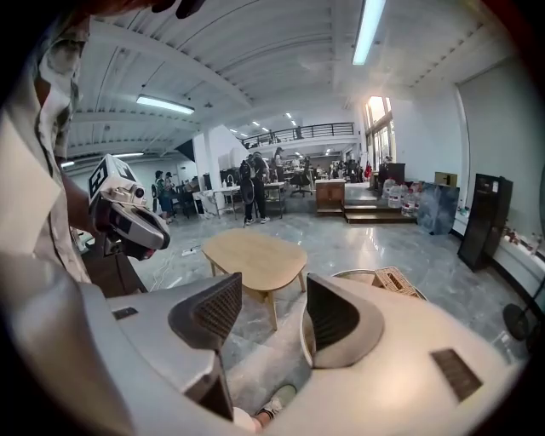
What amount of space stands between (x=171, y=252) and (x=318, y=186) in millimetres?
3118

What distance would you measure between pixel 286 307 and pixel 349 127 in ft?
22.219

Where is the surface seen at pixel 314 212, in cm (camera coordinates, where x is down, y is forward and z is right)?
(-5.1, 312.1, 101.2)

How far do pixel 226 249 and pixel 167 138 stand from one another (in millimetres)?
5353

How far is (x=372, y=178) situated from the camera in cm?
372.6

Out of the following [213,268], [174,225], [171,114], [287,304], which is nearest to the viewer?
[287,304]

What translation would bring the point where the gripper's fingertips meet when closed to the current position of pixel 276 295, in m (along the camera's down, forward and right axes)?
(0.695, 0.961, 0.029)

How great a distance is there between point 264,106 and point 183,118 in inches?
91.11

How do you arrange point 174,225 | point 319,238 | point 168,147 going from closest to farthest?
1. point 319,238
2. point 174,225
3. point 168,147

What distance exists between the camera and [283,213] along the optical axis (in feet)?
11.101

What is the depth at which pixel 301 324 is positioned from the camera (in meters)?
0.418

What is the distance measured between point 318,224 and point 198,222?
10.353ft

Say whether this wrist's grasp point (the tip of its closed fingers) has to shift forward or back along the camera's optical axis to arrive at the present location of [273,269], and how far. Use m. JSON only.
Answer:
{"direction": "forward", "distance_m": 0.650}

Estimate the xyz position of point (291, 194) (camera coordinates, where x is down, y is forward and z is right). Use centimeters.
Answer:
(-59.1, 376.3, 52.4)

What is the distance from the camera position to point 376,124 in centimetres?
397.0

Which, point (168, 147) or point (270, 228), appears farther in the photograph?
point (168, 147)

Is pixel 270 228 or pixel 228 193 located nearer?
pixel 270 228

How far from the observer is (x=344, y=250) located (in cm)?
155.0

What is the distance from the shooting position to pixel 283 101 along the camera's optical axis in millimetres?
2449

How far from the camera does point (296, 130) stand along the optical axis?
497.2cm

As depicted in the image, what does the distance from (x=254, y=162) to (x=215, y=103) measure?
1916 millimetres

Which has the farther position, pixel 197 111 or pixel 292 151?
pixel 292 151

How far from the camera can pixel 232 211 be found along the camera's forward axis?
4069 mm

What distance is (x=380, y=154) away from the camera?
4405mm

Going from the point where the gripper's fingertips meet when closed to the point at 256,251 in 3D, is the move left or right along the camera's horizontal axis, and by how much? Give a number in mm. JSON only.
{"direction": "left", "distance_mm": 126}

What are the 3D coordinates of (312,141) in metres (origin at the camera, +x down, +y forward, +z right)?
(-3.161, 5.047, 1.655)

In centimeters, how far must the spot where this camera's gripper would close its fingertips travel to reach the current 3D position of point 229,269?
80.3
